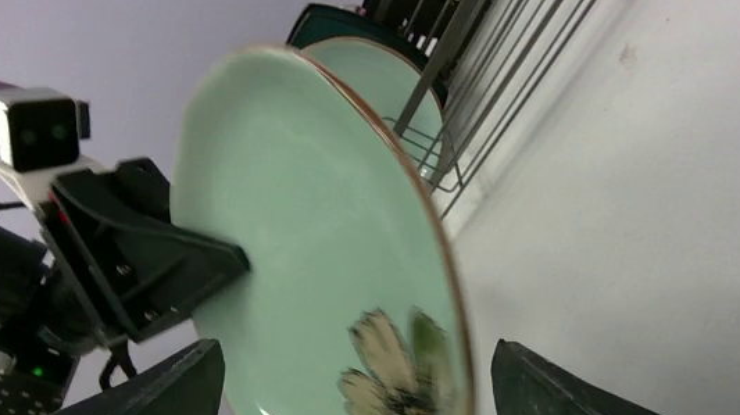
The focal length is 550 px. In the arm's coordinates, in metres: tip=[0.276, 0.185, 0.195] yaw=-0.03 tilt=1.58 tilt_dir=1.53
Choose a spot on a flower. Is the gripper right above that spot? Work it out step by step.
Flower: at (401, 387)
Where the gripper would land: (449, 374)
Gap right in the picture ≈ -0.033 m
Gap up in the picture ≈ 0.014 m, ignoring height (the point only appears below the landing spot because of the viewpoint)
Picture right, in the arm's axes = (cos(yaw), sin(yaw)) = (cos(-0.03), sin(-0.03)) = (1.000, -0.030)
Picture up, in the arm's axes = (-sin(yaw), cos(yaw)) = (0.030, 1.000)
Move = gap right * picture right + gap up * picture up = -0.033 * (1.000, -0.030) + 0.014 * (0.030, 1.000) = (-0.033, 0.015) m
Target = tip + move = (0.276, 0.185) + (-0.033, 0.015) = (0.243, 0.200) m
Distance to move = sqrt((-0.033)^2 + 0.015^2) = 0.036 m
Lined up (within 0.02 m)? 0.036 >= 0.02, so no
